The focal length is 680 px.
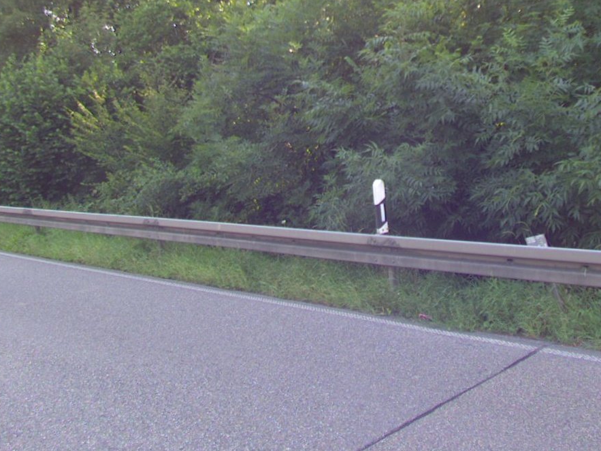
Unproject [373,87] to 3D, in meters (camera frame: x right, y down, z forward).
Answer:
(1.04, -1.90, 9.52)

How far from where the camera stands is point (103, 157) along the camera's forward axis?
15114 millimetres

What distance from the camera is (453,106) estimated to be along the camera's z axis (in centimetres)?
760

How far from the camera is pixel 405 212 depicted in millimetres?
7636

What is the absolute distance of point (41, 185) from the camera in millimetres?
17227

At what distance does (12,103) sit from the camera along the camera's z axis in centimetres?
1703

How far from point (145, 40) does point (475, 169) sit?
1542cm

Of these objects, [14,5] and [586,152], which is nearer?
[586,152]

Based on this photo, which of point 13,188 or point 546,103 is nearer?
point 546,103

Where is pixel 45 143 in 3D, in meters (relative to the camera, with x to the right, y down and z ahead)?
(-6.40, -2.00, 16.86)

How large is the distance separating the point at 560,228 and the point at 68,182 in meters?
14.1

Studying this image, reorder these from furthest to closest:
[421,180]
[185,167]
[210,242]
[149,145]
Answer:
[185,167] > [149,145] > [210,242] > [421,180]

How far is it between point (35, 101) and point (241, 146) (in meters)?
8.22

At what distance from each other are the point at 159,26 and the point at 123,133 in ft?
22.8

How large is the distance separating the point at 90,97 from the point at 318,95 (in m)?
8.93

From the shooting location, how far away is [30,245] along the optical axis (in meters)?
11.9

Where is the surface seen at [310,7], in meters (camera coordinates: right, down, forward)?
(0.19, -3.90, 12.24)

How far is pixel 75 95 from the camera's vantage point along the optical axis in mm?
16957

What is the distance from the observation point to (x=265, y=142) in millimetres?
10799

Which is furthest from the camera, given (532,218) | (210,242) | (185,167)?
(185,167)

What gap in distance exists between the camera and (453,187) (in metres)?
7.54

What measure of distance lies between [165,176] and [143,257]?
2.92 metres

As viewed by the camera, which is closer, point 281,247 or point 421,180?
point 421,180
